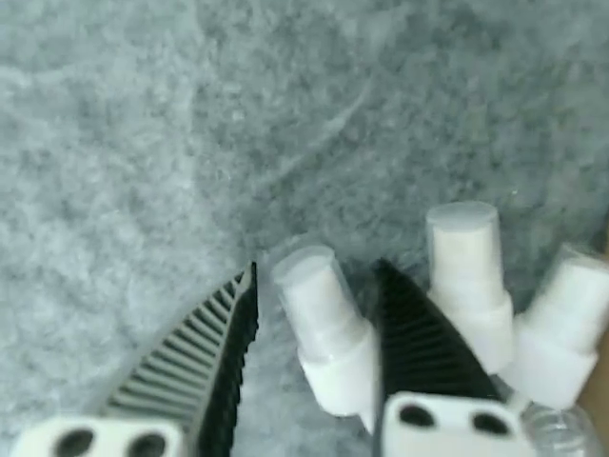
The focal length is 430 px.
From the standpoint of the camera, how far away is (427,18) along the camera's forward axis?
0.108m

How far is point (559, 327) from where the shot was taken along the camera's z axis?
0.115m

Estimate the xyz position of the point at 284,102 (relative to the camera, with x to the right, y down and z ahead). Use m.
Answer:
(-0.005, -0.034, 0.114)

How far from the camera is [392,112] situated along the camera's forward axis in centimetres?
11.6

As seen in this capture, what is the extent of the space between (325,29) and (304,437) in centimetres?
13.3

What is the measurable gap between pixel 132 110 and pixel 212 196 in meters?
0.030

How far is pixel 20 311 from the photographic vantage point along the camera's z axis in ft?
0.441

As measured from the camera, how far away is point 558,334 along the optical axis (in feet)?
0.379

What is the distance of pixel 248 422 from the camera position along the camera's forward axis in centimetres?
15.1

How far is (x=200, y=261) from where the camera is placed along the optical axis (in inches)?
5.10

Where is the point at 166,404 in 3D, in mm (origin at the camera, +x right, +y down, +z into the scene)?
(-27, 33, 83)

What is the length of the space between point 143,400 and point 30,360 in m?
0.082

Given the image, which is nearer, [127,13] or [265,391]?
[127,13]

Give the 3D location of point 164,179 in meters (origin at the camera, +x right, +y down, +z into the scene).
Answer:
(-0.039, -0.015, 0.120)

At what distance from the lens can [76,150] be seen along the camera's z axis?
4.61 inches

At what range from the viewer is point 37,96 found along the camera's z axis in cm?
11.2

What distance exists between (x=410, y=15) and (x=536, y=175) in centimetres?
5.7

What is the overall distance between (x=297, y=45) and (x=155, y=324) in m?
0.093

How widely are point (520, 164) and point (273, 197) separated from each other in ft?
0.232
